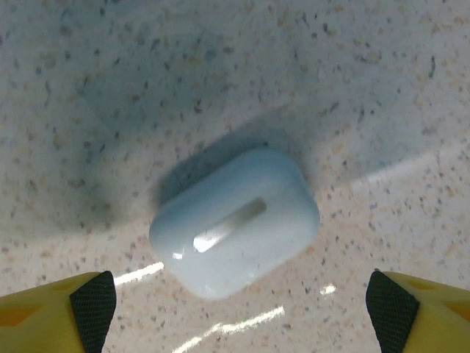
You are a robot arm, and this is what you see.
> From what the wrist cam shows, up or down to be dead-on the white charging case at (235, 232)?
up
